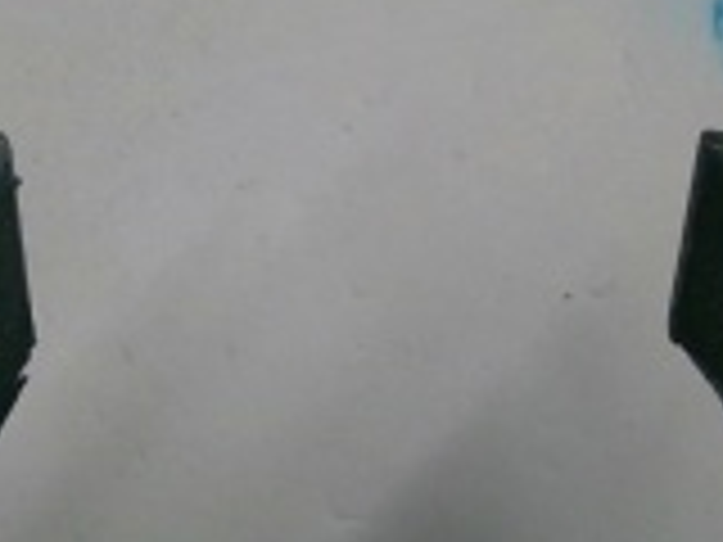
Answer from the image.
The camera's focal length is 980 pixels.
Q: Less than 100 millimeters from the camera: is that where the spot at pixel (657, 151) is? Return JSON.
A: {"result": false}
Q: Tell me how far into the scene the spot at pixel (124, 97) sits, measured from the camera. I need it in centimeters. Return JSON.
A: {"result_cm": 18.7}
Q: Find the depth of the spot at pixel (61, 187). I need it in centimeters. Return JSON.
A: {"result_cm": 17.6}
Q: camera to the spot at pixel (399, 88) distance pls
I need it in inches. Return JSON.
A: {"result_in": 7.0}
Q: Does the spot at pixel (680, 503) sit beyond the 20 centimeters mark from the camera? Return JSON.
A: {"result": false}
